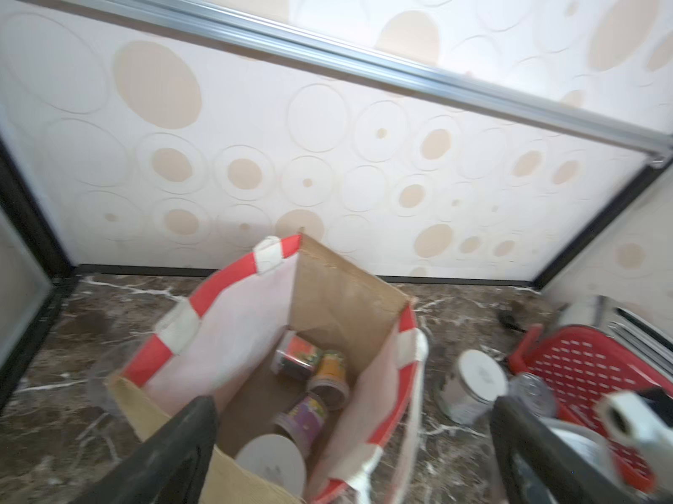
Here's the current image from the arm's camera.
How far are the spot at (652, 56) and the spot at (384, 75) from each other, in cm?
48.4 cm
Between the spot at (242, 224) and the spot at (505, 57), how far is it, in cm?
53.8 cm
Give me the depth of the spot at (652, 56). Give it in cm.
45.1 cm
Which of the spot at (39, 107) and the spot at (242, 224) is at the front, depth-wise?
the spot at (39, 107)
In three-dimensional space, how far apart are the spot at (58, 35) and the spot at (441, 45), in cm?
49.2 cm
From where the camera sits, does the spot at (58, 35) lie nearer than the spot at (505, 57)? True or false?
true
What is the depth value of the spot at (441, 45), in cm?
41.0 cm
